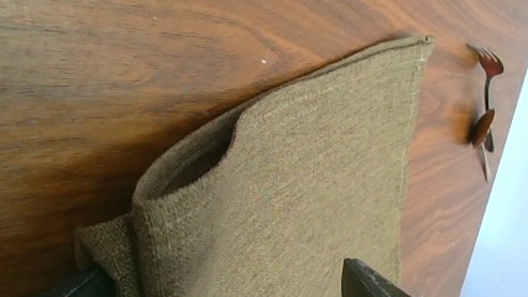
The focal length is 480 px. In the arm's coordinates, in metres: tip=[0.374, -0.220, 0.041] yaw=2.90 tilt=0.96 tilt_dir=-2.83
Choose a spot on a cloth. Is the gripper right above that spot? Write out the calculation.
Cloth: at (223, 259)
Spot straight below the gripper: (203, 255)
Offset right in the picture: about 0.023 m
Offset up in the picture: about -0.016 m
Picture right, in the arm's axes = (cos(yaw), sin(yaw)) = (cos(2.90), sin(2.90)) = (-0.971, 0.239)
Picture up, in the arm's axes = (-sin(yaw), cos(yaw)) = (-0.239, -0.971)
Move = offset right * picture right + offset up * picture up = 0.023 * (-0.971, 0.239) + (-0.016) * (-0.239, -0.971) = (-0.019, 0.021) m
Target = tip + move = (0.374, -0.220) + (-0.019, 0.021) = (0.355, -0.199) m
Length of the move = sqrt((-0.019)^2 + 0.021^2) = 0.028 m
Lined up (within 0.02 m)? 0.028 >= 0.02, so no
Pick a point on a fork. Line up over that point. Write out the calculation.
Fork: at (490, 61)
Spot straight below the gripper: (203, 255)
Offset right in the picture: about 0.361 m
Offset up in the picture: about 0.023 m
Picture right, in the arm's axes = (cos(yaw), sin(yaw)) = (cos(2.90), sin(2.90)) = (-0.971, 0.239)
Picture up, in the arm's axes = (-sin(yaw), cos(yaw)) = (-0.239, -0.971)
Move = offset right * picture right + offset up * picture up = 0.361 * (-0.971, 0.239) + 0.023 * (-0.239, -0.971) = (-0.356, 0.064) m
Target = tip + move = (0.374, -0.220) + (-0.356, 0.064) = (0.018, -0.156) m
Length of the move = sqrt((-0.356)^2 + 0.064^2) = 0.362 m
Lined up before moving (within 0.02 m)? 0.362 >= 0.02, so no
